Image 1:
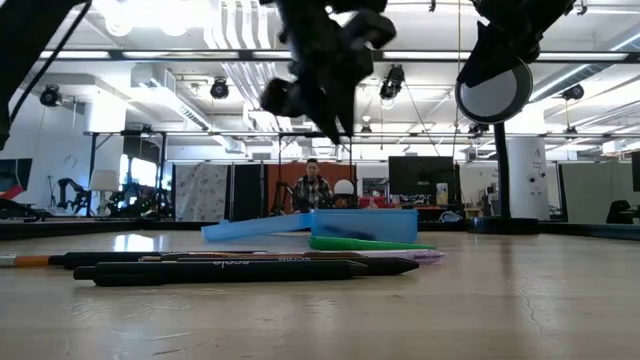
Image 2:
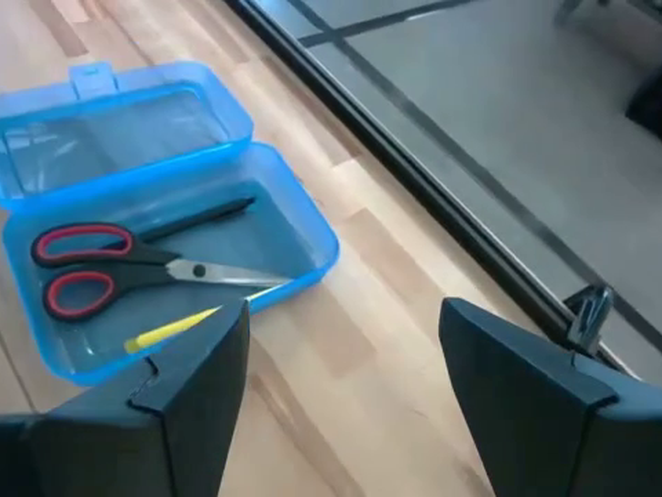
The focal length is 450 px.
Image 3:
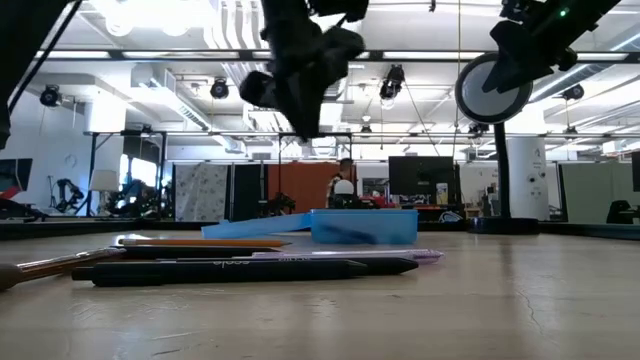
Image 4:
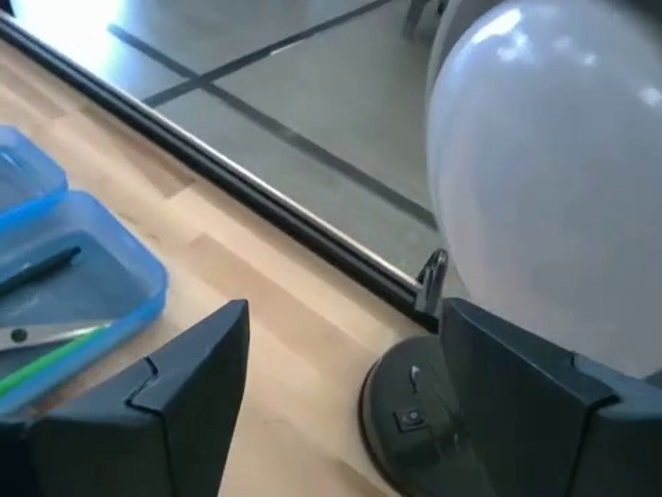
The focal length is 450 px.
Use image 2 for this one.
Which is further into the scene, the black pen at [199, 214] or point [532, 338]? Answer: the black pen at [199, 214]
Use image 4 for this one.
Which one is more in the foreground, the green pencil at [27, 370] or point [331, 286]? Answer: the green pencil at [27, 370]
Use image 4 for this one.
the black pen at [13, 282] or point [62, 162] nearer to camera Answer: the black pen at [13, 282]
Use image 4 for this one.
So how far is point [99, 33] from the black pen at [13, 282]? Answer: 95.6 inches
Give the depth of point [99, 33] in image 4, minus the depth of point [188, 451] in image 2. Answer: 86.4 inches
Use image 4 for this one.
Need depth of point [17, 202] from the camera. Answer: 15.6 inches
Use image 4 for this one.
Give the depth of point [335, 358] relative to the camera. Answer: 14.5 inches
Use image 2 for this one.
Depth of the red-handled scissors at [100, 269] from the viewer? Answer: 12.4 inches
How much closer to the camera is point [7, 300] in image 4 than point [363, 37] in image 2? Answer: 75.4 inches
